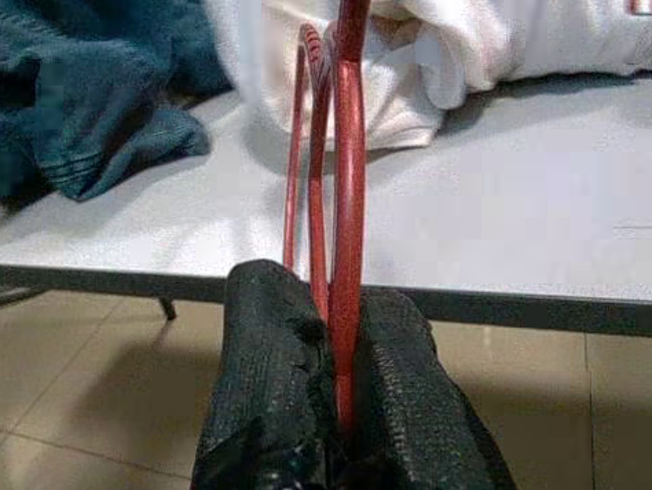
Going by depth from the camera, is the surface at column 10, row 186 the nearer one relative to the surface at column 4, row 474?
Yes.
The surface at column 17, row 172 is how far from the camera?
32.6 centimetres.
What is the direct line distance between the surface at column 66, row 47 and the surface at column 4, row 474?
105.3 centimetres.
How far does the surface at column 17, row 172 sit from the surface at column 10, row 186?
1.0 centimetres.
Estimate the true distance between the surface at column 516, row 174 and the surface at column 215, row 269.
13.8 centimetres.
